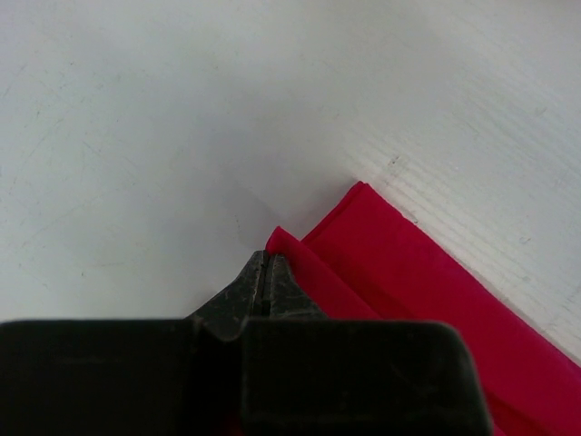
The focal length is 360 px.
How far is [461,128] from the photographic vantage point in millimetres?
170

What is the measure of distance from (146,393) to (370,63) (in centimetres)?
17.5

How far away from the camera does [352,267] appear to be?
17.8 centimetres

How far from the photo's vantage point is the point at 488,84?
16.6 centimetres

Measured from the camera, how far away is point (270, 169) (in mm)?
182

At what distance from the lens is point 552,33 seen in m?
0.161

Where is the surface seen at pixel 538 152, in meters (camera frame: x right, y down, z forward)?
(0.121, -0.033, 0.167)

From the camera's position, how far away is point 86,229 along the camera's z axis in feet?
0.649

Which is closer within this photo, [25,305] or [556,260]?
[556,260]

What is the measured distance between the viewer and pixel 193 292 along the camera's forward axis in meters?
0.196

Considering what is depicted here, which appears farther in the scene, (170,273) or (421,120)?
(170,273)

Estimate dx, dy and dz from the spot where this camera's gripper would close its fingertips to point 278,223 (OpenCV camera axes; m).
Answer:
(0.003, -0.015, 0.036)

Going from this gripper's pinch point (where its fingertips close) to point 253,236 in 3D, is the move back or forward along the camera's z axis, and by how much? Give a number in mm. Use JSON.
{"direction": "forward", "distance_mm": 38}

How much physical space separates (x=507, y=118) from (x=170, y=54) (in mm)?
168

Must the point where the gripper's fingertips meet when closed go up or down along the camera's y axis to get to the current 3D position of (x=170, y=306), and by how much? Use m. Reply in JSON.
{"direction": "down", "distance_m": 0.031}

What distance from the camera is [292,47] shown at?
0.568 feet

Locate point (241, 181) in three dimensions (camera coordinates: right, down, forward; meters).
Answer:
(-0.021, -0.021, 0.184)

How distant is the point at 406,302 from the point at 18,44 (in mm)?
243

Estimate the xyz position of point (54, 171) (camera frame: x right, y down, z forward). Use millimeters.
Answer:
(-127, -28, 195)

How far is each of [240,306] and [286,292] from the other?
0.052 ft

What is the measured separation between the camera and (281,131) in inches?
7.04

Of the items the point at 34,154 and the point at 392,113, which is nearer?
the point at 392,113

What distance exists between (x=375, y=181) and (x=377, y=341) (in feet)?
0.498

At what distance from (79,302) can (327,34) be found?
0.650 ft

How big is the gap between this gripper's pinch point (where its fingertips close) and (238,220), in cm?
4.5
